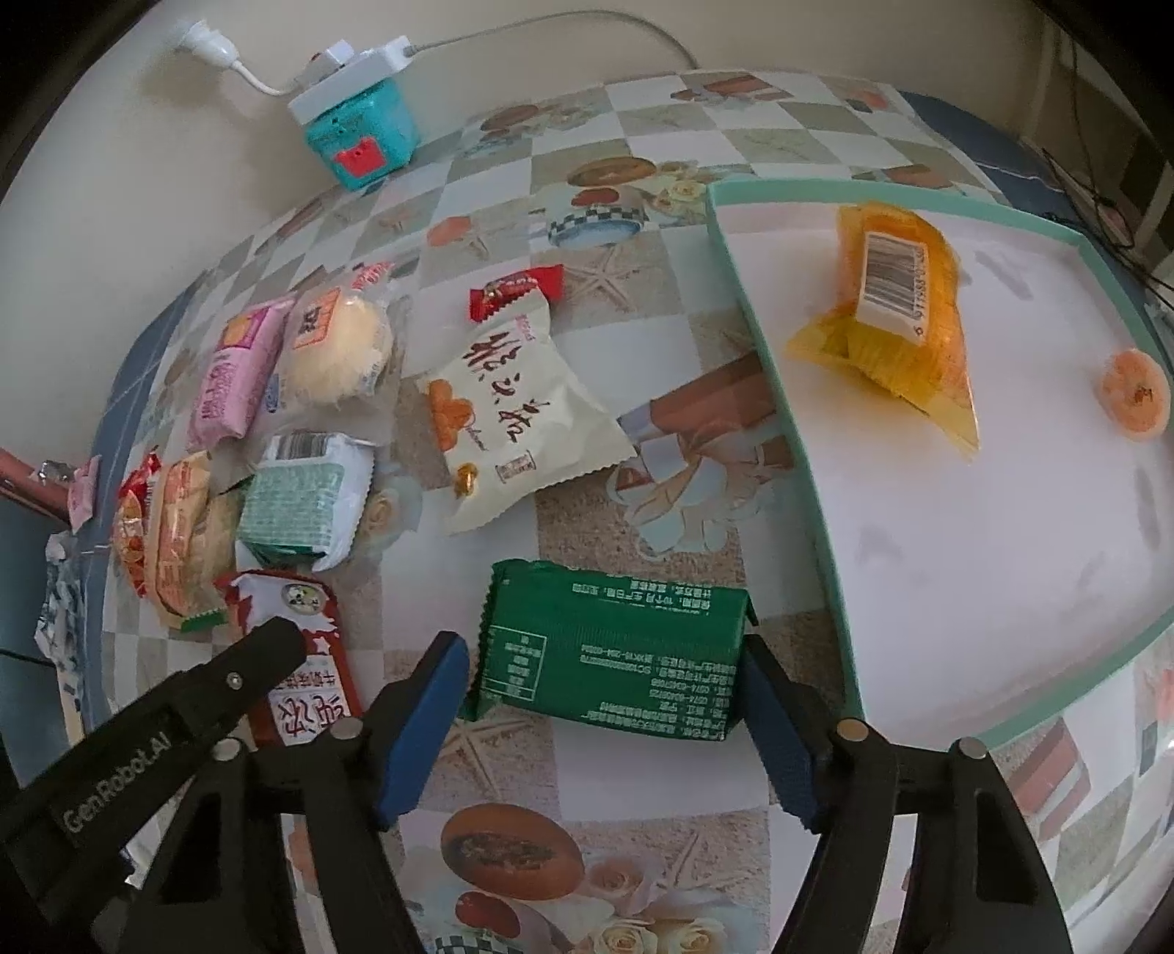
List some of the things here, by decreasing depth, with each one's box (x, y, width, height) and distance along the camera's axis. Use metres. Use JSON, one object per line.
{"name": "pink snack package", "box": [188, 296, 108, 154], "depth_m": 0.198}
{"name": "red snack package", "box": [469, 264, 95, 59], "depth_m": 0.175}
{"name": "wrapped bread", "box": [282, 288, 112, 117], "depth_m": 0.157}
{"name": "green and white package", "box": [237, 432, 137, 139], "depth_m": 0.150}
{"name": "cream snack package", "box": [418, 290, 216, 243], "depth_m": 0.148}
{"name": "red snack package", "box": [218, 570, 144, 176], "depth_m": 0.129}
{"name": "yellow snack package", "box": [787, 203, 192, 253], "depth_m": 0.106}

